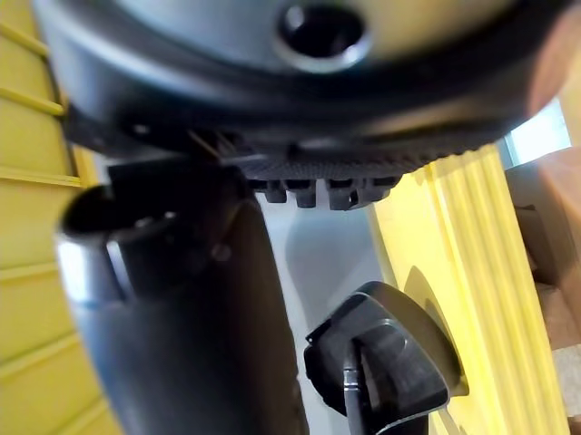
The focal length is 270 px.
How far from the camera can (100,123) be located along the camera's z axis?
0.059 meters

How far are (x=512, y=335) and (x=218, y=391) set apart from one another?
0.609 ft

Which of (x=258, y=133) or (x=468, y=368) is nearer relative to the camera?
(x=258, y=133)

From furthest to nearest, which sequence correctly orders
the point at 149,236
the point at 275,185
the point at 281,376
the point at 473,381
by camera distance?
the point at 473,381 → the point at 275,185 → the point at 281,376 → the point at 149,236

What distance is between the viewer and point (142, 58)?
1.94 inches

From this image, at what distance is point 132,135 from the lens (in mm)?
60

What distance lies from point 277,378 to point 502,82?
0.084 metres

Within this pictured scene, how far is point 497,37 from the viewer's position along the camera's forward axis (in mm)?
47

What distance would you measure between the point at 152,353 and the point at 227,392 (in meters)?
0.018

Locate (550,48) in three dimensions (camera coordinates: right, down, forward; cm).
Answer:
(4.7, -3.2, 4.9)

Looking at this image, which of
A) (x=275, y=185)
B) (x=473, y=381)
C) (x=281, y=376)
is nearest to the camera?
(x=281, y=376)

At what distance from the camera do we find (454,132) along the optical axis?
0.061 meters

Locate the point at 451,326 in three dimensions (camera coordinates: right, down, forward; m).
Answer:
(0.121, 0.081, 0.214)

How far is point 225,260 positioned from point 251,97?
3.3 centimetres

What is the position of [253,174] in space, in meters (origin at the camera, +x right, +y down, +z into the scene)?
(-0.012, -0.014, 0.079)

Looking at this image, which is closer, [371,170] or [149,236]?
[149,236]

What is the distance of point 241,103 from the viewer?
0.054m

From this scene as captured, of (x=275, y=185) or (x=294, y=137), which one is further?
(x=275, y=185)

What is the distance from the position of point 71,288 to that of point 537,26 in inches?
3.85

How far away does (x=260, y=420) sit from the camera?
0.068 meters

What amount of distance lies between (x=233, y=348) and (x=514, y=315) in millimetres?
182

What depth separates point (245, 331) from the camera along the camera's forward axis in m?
0.062

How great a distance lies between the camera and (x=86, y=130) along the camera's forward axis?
0.202ft
